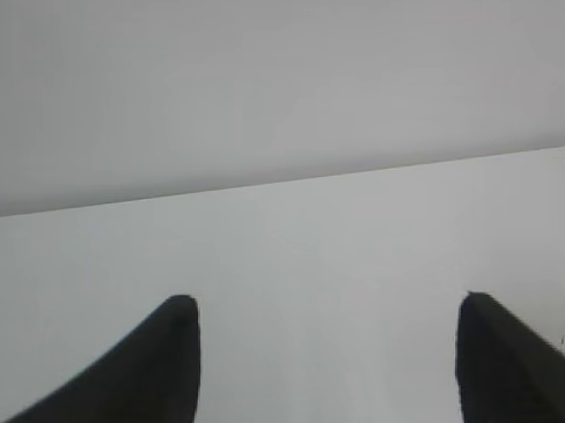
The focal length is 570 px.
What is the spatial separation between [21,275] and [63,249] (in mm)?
39

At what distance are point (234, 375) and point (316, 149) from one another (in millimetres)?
229

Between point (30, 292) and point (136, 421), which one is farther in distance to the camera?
point (30, 292)

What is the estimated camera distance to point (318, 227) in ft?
1.666

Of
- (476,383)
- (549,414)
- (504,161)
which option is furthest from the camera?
(504,161)

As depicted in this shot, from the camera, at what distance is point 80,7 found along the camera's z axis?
429 mm

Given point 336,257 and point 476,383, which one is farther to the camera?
point 336,257

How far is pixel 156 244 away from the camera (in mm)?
522

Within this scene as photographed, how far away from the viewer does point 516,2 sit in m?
0.439

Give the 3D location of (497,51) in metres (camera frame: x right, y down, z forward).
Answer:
(0.183, -0.136, 0.472)

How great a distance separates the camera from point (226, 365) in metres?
0.422

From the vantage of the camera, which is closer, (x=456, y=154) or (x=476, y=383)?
(x=476, y=383)

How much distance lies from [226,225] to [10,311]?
0.188 meters

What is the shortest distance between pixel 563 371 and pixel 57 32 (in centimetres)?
44.8

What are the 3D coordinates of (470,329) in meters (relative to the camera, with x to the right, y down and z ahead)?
(0.036, 0.022, 0.107)

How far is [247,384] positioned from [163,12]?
28.1cm

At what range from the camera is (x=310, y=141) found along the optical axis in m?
0.538

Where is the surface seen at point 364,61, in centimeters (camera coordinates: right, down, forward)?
(6.9, -12.7, 47.4)

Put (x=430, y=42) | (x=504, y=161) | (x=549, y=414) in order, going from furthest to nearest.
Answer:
1. (x=504, y=161)
2. (x=430, y=42)
3. (x=549, y=414)

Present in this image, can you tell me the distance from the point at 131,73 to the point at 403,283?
0.917ft

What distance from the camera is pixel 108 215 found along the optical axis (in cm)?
56.1

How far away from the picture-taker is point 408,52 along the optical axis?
0.469 metres

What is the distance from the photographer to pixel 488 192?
1.663 feet
